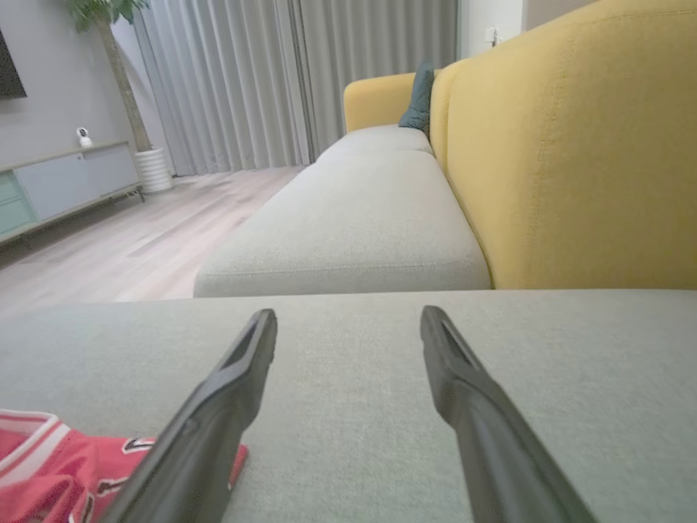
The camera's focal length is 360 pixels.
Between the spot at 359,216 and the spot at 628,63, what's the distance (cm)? Around 48.0 cm, point to point.
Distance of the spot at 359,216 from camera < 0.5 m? Nope.
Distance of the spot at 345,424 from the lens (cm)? It's about 25.7 cm away.
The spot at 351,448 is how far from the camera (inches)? Around 9.4 in.
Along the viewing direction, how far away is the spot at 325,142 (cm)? Its depth is about 374.6 cm.
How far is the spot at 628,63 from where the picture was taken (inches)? I'd estimate 16.2 in.
